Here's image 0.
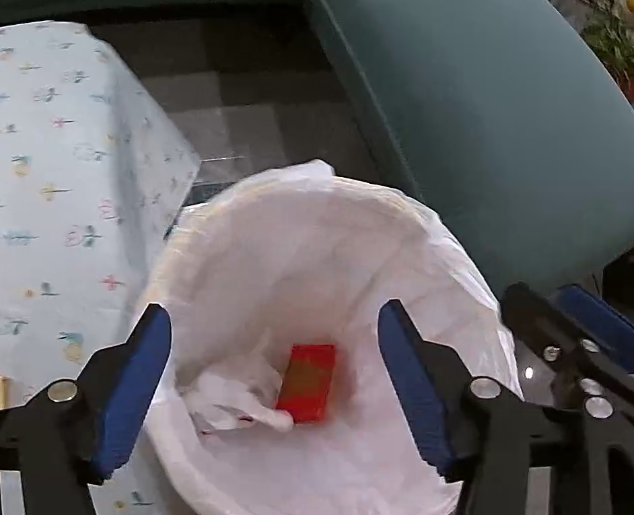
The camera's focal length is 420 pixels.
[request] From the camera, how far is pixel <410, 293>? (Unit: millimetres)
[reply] 339
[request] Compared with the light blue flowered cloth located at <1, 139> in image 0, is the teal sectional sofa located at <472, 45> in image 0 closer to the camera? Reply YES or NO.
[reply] NO
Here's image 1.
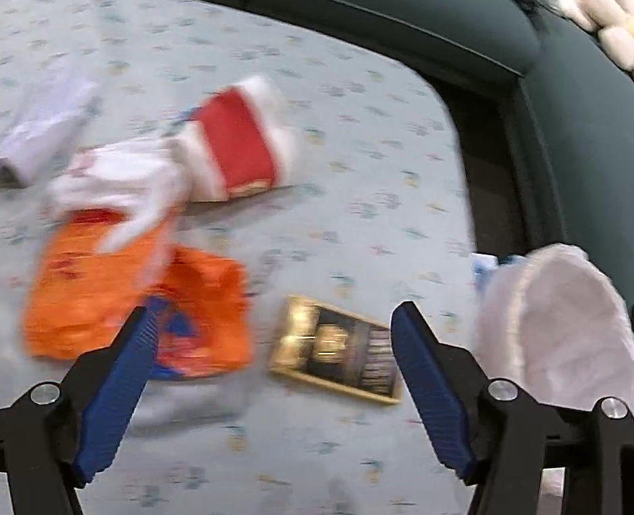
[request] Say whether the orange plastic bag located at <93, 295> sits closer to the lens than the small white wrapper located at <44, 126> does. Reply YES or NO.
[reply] YES
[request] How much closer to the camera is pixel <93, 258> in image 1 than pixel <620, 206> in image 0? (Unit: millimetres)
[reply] 376
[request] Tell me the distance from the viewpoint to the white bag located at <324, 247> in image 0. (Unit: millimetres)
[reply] 356
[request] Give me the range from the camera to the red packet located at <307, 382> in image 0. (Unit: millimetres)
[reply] 419
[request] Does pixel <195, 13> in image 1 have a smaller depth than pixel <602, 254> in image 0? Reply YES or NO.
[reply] YES
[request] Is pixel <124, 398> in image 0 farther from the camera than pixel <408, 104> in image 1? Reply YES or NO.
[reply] NO
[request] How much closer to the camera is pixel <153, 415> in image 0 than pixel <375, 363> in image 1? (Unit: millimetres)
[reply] 93
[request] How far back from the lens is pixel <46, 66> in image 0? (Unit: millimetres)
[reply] 272
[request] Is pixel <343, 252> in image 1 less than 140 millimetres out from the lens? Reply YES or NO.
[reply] NO
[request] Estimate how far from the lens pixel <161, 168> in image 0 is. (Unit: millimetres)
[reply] 421
